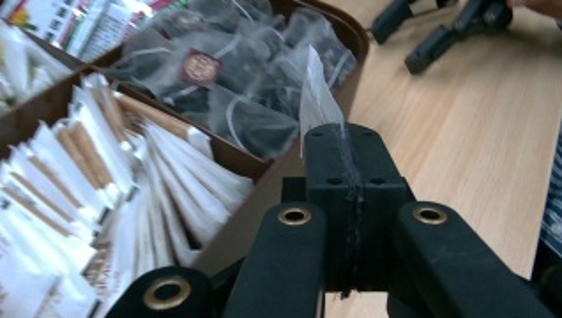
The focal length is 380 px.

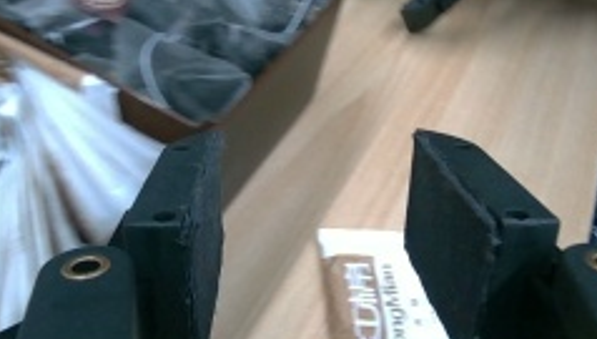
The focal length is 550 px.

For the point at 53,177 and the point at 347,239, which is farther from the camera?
the point at 347,239
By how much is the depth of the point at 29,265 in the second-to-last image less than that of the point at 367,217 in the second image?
67mm
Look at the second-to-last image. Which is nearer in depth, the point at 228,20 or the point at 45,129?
the point at 45,129
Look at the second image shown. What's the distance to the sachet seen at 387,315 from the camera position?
200mm
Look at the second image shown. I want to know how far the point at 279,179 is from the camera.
235mm
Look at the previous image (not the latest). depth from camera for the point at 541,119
292mm
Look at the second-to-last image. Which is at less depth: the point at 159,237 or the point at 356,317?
the point at 159,237
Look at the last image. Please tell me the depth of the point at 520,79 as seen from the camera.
316mm
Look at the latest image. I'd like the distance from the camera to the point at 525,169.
269mm
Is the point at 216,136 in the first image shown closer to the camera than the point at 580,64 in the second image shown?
yes
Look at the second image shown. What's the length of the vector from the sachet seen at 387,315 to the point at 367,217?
46mm
